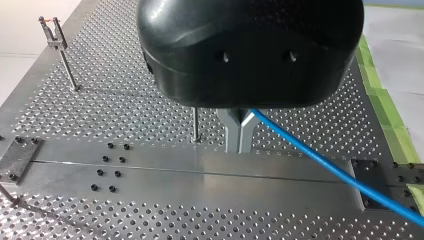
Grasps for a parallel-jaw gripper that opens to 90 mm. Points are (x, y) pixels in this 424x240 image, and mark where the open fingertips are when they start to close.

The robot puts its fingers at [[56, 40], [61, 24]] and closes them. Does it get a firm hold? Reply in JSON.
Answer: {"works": true}

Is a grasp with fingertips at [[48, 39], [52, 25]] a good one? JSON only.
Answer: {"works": true}

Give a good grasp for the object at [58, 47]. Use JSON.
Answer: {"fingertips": [[45, 42], [61, 23]]}

